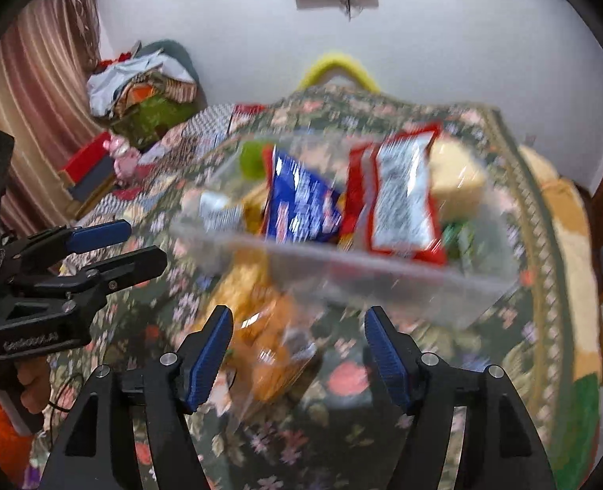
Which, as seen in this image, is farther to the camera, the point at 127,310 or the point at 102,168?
the point at 102,168

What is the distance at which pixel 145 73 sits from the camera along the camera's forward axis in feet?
2.981

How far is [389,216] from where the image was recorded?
0.463ft

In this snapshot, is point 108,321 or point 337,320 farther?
point 108,321

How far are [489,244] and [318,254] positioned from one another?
0.145 m

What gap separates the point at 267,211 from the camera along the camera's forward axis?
172 millimetres

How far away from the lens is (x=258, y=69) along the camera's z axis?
1.131 m

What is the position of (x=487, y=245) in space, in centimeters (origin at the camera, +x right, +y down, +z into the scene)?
(15.2, 0.0, 15.8)

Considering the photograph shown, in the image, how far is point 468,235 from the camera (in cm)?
14.4

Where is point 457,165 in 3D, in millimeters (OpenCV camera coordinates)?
(119, -61, 151)

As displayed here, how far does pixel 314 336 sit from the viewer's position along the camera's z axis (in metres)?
0.171

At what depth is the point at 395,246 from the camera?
137 millimetres

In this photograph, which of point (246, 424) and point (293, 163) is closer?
point (246, 424)

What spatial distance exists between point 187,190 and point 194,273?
0.138 metres

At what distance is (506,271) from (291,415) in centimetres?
17.9

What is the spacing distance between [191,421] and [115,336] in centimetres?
14.7

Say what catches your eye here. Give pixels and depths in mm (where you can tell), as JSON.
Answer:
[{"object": "red packet", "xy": [399, 198], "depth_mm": 138}, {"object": "blue packet", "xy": [300, 202], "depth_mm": 186}, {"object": "pale cake block", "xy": [458, 174], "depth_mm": 145}, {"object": "clear plastic box", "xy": [383, 277]}]

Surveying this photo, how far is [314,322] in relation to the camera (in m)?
0.178
